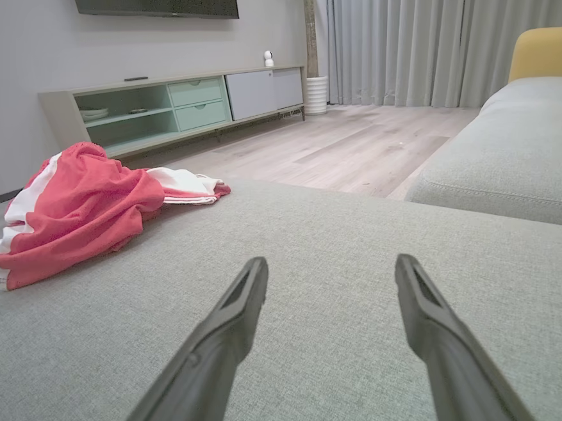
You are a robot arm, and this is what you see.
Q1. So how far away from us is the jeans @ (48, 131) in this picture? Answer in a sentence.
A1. I can't tell, because I don't see any jeans.

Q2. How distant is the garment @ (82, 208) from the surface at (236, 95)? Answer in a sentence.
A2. That's roughly 237.6 cm.

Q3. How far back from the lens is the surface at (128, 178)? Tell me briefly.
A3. 41.2 cm, roughly.

